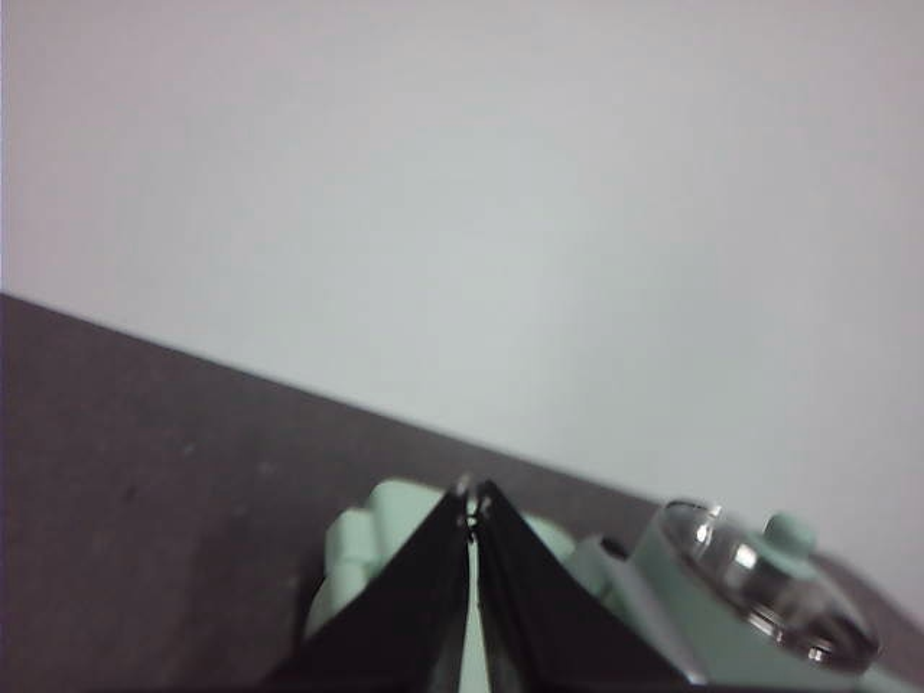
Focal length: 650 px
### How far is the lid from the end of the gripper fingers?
The separation between the fingertips and the lid measures 402 mm.

